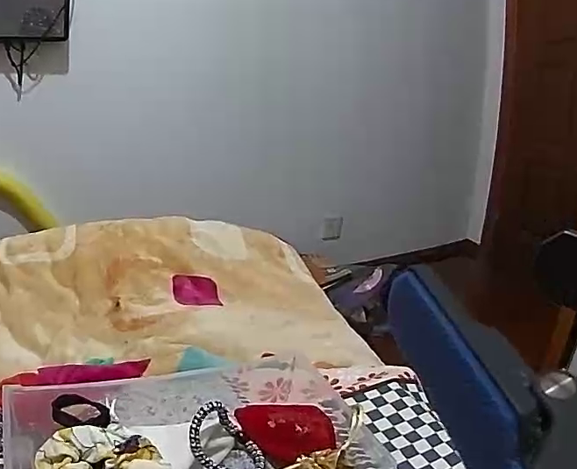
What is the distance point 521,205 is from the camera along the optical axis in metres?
2.339

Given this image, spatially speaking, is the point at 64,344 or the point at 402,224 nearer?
the point at 64,344

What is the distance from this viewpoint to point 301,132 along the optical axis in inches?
76.79

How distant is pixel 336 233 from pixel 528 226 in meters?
0.927

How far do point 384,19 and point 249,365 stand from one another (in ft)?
5.985

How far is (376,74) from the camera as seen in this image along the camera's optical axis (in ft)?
6.671

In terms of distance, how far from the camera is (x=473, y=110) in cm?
239.0

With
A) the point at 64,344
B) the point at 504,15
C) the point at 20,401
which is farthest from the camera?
the point at 504,15

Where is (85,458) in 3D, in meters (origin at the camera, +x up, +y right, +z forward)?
(-0.156, -0.124, 0.321)

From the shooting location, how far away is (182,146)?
68.70 inches

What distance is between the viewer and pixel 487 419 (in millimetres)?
86

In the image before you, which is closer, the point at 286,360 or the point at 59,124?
the point at 286,360

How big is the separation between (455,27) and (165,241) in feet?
5.844

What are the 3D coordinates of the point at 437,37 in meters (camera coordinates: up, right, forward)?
(0.798, 0.663, 2.138)

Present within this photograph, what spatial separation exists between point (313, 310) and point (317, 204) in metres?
1.136

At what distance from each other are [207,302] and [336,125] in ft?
4.125

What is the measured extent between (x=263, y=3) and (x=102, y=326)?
1296 millimetres

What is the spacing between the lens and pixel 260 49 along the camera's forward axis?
175.7 cm

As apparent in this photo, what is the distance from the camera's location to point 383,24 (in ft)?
6.482

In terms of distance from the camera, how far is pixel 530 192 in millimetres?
2280

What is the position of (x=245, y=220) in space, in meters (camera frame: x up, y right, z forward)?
(0.052, -0.154, 1.966)

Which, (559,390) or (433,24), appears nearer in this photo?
(559,390)

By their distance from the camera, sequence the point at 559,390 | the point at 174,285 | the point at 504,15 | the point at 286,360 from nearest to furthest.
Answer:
the point at 559,390 → the point at 286,360 → the point at 174,285 → the point at 504,15
